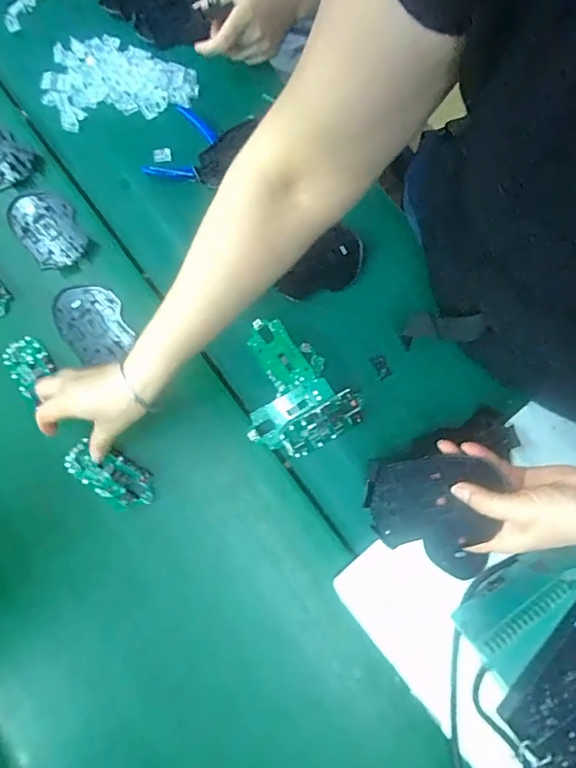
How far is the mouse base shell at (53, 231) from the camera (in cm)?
55.8
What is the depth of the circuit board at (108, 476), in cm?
49.6
